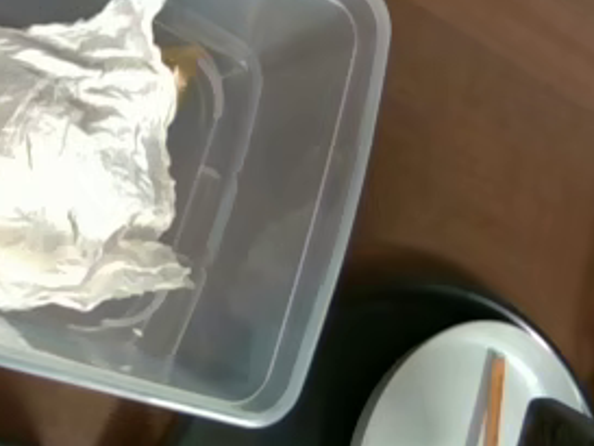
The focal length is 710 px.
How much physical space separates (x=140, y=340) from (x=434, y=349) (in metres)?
0.19

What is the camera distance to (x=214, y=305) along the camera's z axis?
0.34 metres

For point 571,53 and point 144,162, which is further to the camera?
point 571,53

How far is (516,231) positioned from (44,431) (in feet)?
1.09

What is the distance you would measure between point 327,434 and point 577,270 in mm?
234

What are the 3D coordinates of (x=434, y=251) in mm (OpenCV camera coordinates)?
(83, 17, 460)

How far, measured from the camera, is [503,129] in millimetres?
498

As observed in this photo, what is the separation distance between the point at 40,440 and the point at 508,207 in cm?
33.2

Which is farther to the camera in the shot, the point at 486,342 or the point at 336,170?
the point at 486,342

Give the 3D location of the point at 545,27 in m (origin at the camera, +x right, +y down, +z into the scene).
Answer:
(0.172, -0.139, 0.526)

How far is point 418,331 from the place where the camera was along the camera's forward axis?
0.45 meters

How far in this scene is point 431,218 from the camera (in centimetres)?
46.1

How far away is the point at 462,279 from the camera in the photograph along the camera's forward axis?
1.551 feet

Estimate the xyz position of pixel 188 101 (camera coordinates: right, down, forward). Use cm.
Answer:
(-5.8, -6.4, 36.6)

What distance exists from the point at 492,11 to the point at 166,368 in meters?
0.33

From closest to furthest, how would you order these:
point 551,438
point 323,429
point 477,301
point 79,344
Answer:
point 551,438 < point 79,344 < point 323,429 < point 477,301

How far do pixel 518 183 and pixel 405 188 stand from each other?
0.324ft

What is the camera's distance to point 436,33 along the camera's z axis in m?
0.47

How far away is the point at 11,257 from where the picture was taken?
272 mm

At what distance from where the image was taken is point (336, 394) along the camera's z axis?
41.2cm

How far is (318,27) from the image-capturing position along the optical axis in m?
0.33

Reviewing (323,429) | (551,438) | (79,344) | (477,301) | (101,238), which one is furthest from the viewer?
(477,301)

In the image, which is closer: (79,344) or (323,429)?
(79,344)
